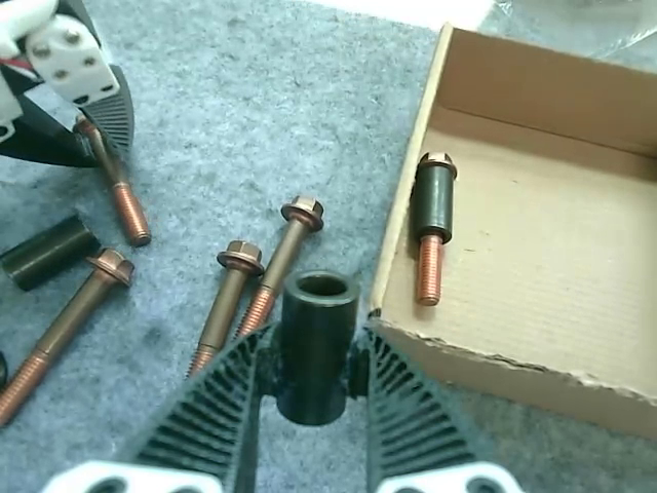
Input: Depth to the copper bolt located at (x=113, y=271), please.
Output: The camera sees the copper bolt located at (x=113, y=271) at a depth of 18.7 cm.
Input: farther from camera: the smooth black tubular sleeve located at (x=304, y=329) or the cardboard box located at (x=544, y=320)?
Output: Of the smooth black tubular sleeve located at (x=304, y=329) and the cardboard box located at (x=544, y=320), the one farther from the camera is the cardboard box.
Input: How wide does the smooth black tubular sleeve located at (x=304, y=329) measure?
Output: The smooth black tubular sleeve located at (x=304, y=329) measures 1.6 cm across.
